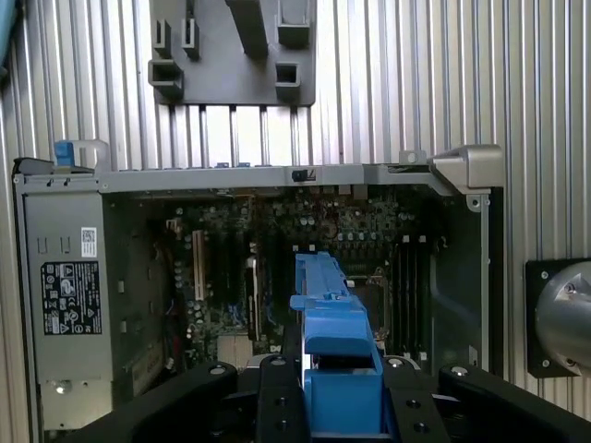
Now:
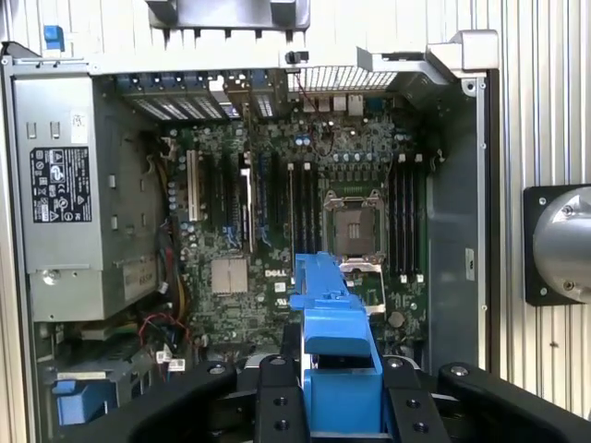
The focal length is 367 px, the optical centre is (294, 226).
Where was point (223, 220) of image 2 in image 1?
[228, 298]
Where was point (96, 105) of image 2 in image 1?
[106, 219]
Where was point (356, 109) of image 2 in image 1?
[361, 193]
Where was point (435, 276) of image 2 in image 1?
[438, 351]
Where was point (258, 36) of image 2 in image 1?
[262, 111]
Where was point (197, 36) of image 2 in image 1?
[202, 112]
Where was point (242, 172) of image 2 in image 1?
[248, 261]
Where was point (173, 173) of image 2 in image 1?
[179, 250]
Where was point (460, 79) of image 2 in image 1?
[465, 195]
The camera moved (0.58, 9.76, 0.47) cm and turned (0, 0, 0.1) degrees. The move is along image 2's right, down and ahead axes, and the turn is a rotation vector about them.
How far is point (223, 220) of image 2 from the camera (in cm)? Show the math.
Match in image 1: (228, 298)
Lens distortion: small
Corrected for the turn = (228, 298) rotated by (0, 0, -0.1) degrees = (228, 298)
Parallax in y = 298 − 220 = 78 px
Pixels from centre = 298 − 226 = 72 px
Depth = (focal length × move down − pixels from centre × move ahead) / parallax = (367 × 9.76 − 72 × 0.47) / 78 = (3581.92 − 33.84) / 78 = 3548.08 / 78 = 45.5 cm
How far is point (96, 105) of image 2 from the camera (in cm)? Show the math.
Match in image 1: (106, 219)
Lens distortion: small
Corrected for the turn = (106, 219) rotated by (0, 0, -0.1) degrees = (106, 219)
Parallax in y = 219 − 105 = 114 px
Pixels from centre = 219 − 226 = -7 px
Depth = (focal length × move down − pixels from centre × move ahead) / parallax = (367 × 9.76 − (-7) × 0.47) / 114 = (3581.92 − (-3.29)) / 114 = 3585.21 / 114 = 31.4 cm
